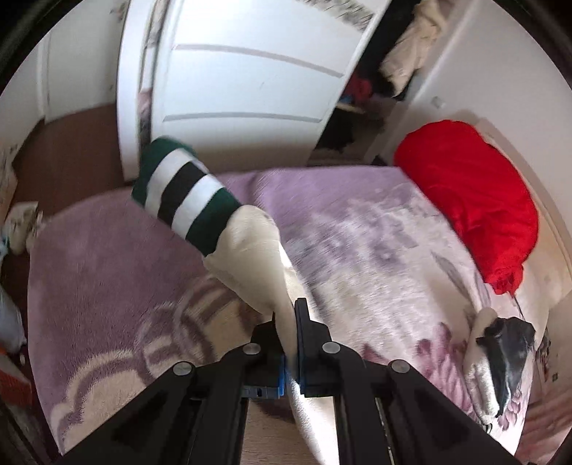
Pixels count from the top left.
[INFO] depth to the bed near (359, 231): 0.467 meters.
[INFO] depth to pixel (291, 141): 1.117 meters.
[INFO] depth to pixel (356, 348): 0.282 meters.
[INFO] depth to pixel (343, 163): 1.645 meters.
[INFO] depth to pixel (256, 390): 0.058 meters.
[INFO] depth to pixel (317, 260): 0.375 meters.
